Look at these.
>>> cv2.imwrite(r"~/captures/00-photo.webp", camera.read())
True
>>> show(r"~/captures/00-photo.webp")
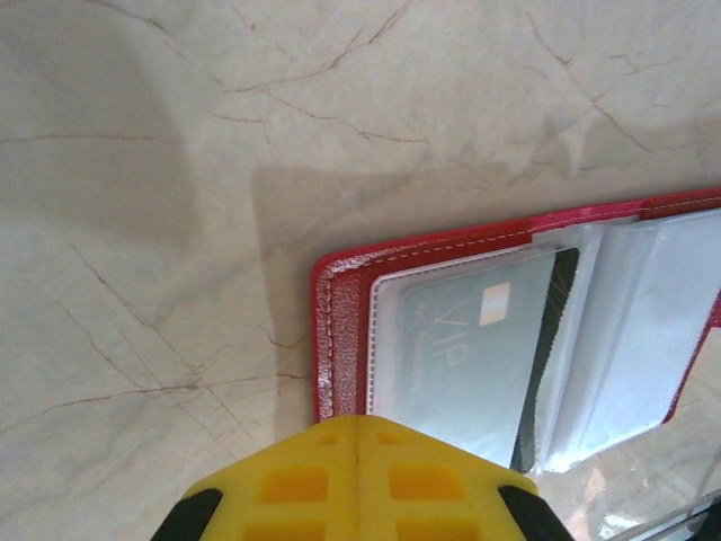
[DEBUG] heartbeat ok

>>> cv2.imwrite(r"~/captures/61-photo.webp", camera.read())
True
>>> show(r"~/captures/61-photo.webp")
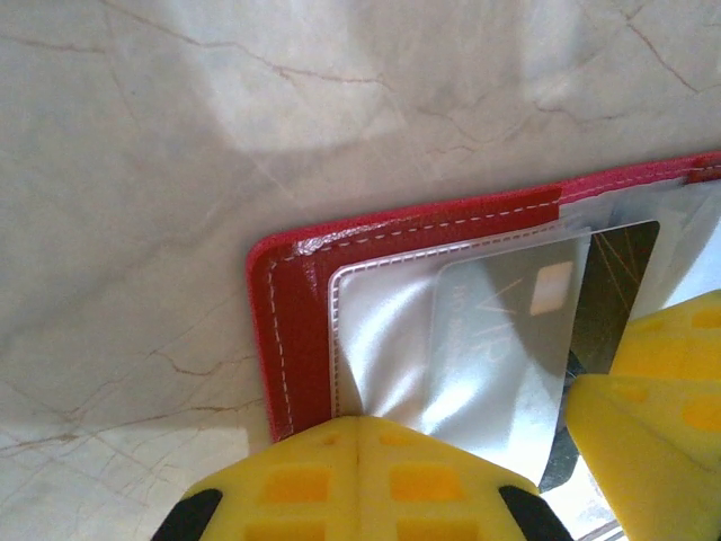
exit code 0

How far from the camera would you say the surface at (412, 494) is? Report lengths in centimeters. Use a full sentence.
As far as I can tell, the surface at (412, 494) is 6.8 centimetres from the camera.
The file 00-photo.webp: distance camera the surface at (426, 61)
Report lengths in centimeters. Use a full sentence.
The estimated depth of the surface at (426, 61) from the camera is 8.6 centimetres.
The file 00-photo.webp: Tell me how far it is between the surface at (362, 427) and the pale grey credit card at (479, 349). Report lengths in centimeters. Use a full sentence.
The 3D distance between the surface at (362, 427) and the pale grey credit card at (479, 349) comes to 4.8 centimetres.
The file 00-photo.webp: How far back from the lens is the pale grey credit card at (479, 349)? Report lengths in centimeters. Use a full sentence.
Measured from the camera, the pale grey credit card at (479, 349) is 11.7 centimetres away.
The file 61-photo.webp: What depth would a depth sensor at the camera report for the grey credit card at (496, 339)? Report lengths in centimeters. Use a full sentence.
The photo places the grey credit card at (496, 339) at a depth of 9.4 centimetres.
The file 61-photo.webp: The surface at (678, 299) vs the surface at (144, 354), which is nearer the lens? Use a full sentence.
Of the surface at (678, 299) and the surface at (144, 354), the camera is closer to the surface at (144, 354).
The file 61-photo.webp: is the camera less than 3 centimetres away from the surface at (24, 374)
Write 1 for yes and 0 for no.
0
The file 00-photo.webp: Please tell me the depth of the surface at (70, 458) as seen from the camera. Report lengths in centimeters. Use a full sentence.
The distance between the camera and the surface at (70, 458) comes out to 8.9 centimetres.
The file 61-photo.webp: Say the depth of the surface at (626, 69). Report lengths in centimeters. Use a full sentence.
In camera coordinates, the surface at (626, 69) has a depth of 8.1 centimetres.
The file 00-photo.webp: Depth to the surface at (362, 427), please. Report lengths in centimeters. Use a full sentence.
In camera coordinates, the surface at (362, 427) has a depth of 8.3 centimetres.
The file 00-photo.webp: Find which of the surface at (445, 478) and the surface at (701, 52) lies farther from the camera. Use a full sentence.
Between the surface at (445, 478) and the surface at (701, 52), the object deeper in the scene is the surface at (701, 52).
